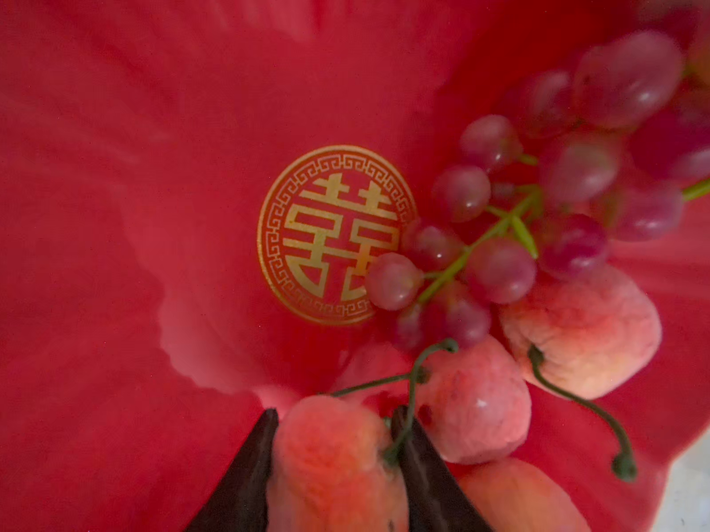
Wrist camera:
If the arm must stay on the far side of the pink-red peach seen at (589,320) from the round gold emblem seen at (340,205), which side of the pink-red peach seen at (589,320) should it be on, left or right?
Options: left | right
right
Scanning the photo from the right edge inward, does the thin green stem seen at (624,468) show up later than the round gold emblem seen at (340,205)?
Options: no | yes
no
